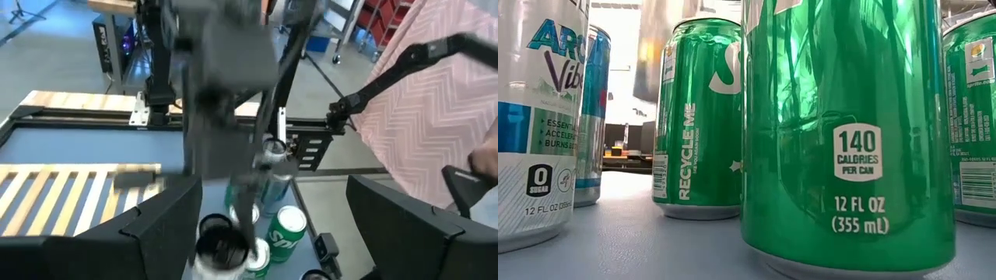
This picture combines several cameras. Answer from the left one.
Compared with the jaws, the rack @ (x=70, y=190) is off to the left.
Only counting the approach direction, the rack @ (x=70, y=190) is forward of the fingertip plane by 0.232 metres.
